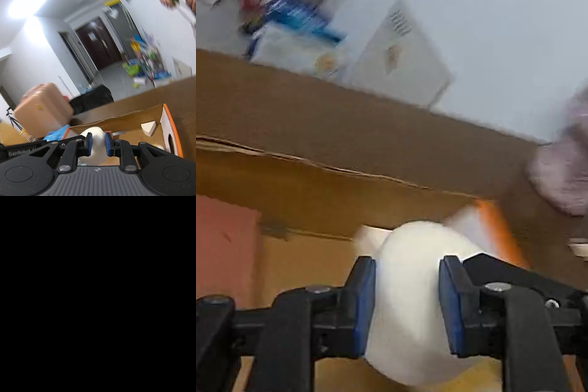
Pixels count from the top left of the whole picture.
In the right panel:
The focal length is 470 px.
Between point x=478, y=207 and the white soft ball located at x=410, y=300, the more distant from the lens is point x=478, y=207.
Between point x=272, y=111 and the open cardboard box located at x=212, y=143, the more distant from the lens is point x=272, y=111.
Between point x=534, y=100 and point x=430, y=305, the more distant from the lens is point x=534, y=100.
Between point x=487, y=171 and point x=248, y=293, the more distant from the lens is point x=487, y=171.
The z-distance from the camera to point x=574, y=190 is 22.6 inches.
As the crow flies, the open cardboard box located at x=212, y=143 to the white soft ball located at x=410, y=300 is 6.5 inches.
